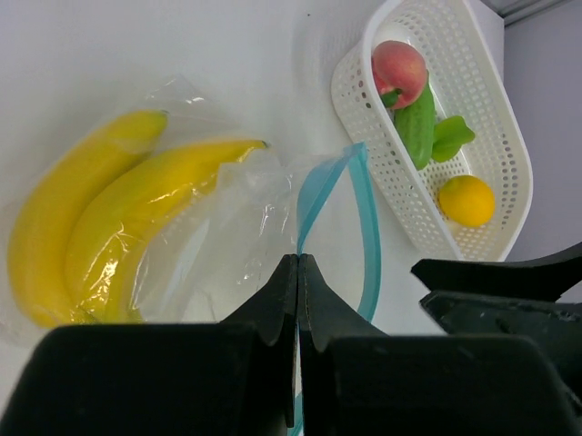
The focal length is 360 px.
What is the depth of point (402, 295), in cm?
48.6
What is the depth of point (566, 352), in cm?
16.4
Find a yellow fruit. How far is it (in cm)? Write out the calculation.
Location: (115, 147)
Opposite edges: (34, 320), (110, 122)
Span in pixels = sqrt((110 - 34)**2 + (320 - 122)**2) = 212 px
True span ~ 14.6 cm
Distance = focal length * true span / span in pixels = 360 * 14.6 / 212 = 24.8 cm
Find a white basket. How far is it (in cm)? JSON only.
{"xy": [439, 27], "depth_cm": 47.4}
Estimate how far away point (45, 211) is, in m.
0.23
